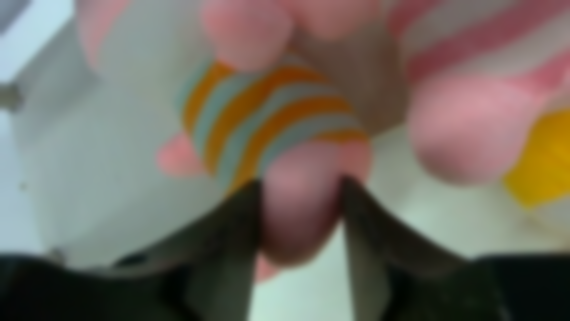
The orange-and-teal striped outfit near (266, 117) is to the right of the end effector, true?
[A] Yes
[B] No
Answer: B
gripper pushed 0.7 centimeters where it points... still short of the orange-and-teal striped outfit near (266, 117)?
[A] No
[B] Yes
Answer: B
